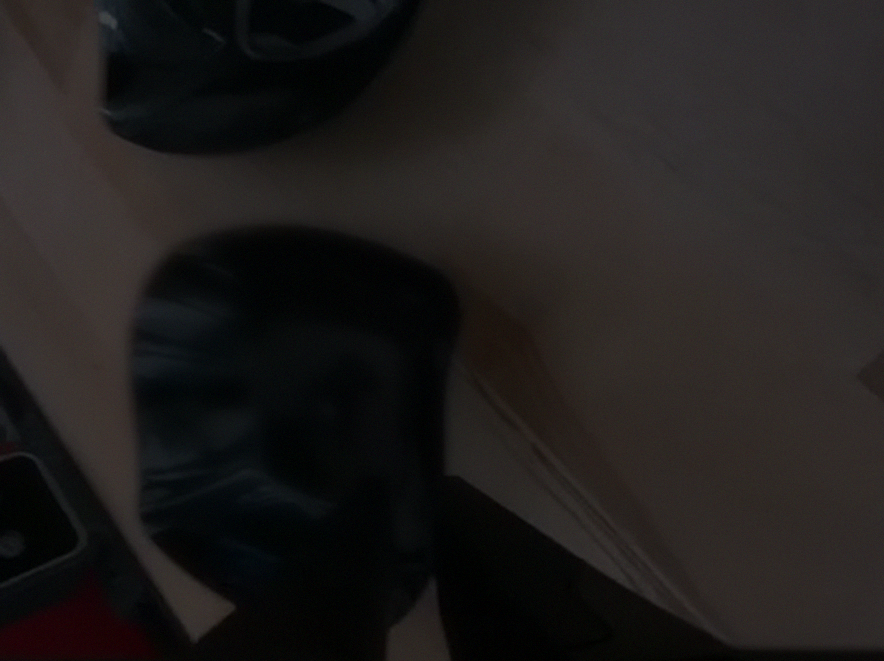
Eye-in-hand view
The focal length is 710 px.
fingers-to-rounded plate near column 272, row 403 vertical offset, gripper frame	up 6mm
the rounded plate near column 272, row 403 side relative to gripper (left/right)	left
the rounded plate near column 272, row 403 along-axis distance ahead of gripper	25mm
